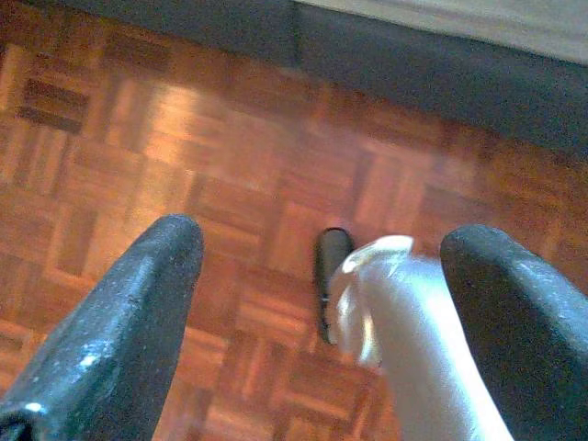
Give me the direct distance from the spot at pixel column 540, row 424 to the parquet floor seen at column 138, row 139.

They're about 746 millimetres apart.

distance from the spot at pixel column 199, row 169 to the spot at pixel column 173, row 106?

roughly 129 millimetres

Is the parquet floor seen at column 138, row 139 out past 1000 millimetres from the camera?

no

